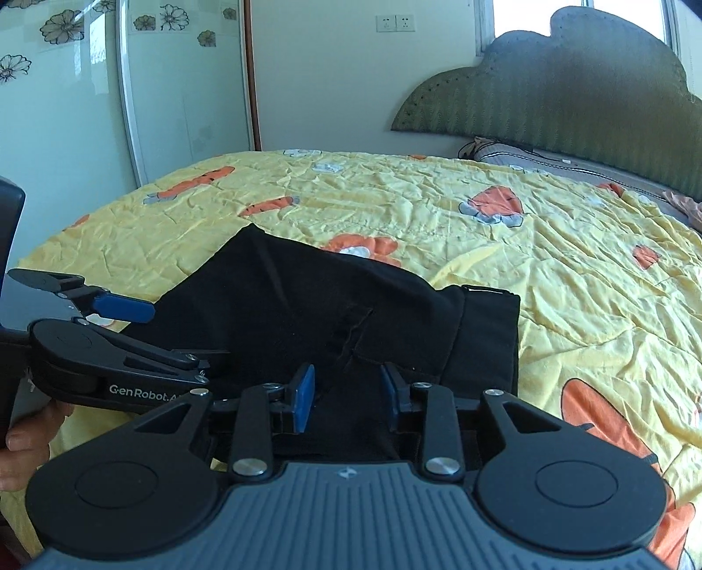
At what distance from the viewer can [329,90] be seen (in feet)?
4.497

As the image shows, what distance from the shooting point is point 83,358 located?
3.75 inches

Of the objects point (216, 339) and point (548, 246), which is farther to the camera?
point (548, 246)

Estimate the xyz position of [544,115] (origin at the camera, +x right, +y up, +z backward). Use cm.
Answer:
(86.5, 77.7, -108.8)

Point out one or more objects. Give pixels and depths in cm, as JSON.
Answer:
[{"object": "pants", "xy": [307, 307], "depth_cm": 23.8}]

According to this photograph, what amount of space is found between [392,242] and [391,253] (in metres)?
0.022

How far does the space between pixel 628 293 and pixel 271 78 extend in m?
1.736

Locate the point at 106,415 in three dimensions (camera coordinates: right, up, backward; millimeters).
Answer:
(-160, -82, -165)

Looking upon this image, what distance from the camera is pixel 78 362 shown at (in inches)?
3.57

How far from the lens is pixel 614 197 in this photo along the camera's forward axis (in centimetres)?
54.9

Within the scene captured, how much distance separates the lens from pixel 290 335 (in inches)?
8.57

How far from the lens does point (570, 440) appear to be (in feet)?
0.183

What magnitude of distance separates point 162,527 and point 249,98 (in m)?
1.826

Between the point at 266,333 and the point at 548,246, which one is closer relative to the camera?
the point at 266,333

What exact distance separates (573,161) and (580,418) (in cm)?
138.7

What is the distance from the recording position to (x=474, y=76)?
1.108 meters

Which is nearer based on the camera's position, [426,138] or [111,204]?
[111,204]

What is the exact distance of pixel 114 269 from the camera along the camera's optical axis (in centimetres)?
34.0
